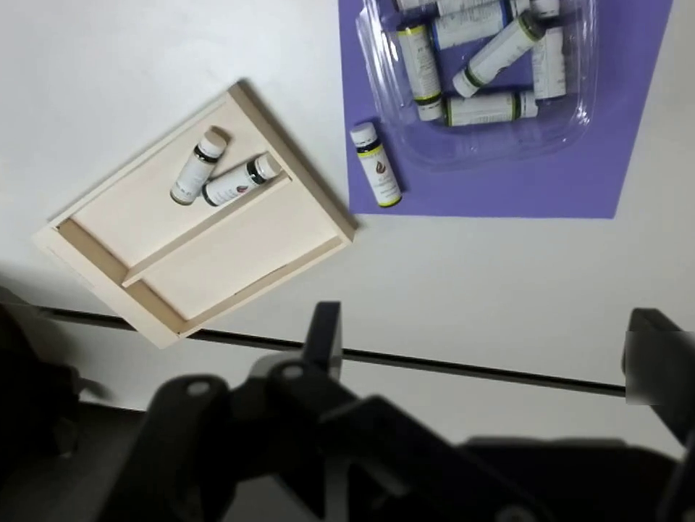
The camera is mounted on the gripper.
> Looking at this photo, is the surface at <337, 188> or the surface at <683, 483> farther from where the picture was taken? Reply in plain English.
The surface at <337, 188> is deeper.
> Assess if the surface at <489, 227> is at a larger distance from the camera than the surface at <275, 375>. (Y/N)
Y
> Of the two, the surface at <581, 376> and the surface at <64, 78>, which is closest to the camera? Reply in plain English.
Should be the surface at <64, 78>.
